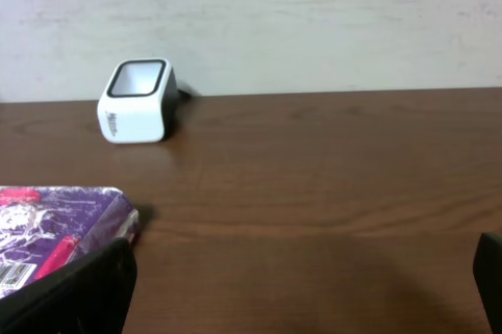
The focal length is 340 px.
Q: Alignment to the barcode, two components please: lateral and vertical. Round it.
A: left by 8 inches, down by 4 inches
Q: Find the distance between the barcode and the camera. Round it.
A: approximately 9 inches
